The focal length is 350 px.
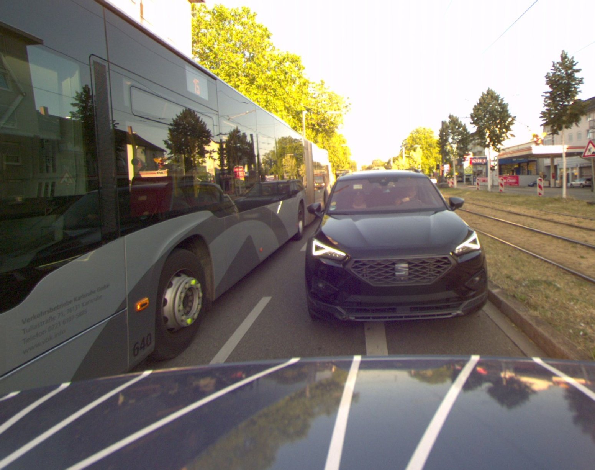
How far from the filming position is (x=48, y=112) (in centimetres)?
207

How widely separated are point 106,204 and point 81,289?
0.52m

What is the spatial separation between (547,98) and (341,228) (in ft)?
57.2

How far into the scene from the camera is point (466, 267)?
9.96 feet

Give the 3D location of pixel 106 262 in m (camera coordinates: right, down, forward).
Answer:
(-1.16, 0.15, 2.51)

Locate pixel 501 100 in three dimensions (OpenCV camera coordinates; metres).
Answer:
(15.91, -10.27, 23.53)

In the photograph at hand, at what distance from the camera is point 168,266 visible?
381 cm

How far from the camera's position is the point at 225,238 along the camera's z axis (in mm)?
4357

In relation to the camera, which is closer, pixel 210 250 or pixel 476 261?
pixel 476 261

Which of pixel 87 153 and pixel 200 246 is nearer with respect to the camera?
pixel 87 153

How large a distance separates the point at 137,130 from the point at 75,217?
13.0 ft

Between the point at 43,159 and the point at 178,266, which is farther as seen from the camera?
the point at 178,266

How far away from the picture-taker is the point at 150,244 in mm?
2982

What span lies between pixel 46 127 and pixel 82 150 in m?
0.22

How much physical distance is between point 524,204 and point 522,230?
9046mm

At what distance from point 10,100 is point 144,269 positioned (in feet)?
4.49

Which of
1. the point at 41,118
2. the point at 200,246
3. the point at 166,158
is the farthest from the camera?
the point at 166,158

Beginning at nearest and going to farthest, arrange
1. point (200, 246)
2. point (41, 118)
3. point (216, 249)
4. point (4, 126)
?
1. point (4, 126)
2. point (41, 118)
3. point (200, 246)
4. point (216, 249)

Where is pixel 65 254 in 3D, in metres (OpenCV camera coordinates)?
(-1.26, 0.08, 2.27)

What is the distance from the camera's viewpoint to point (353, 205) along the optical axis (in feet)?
14.3

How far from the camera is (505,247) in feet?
23.5

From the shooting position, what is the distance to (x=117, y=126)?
8.31 feet

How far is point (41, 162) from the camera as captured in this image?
212 cm
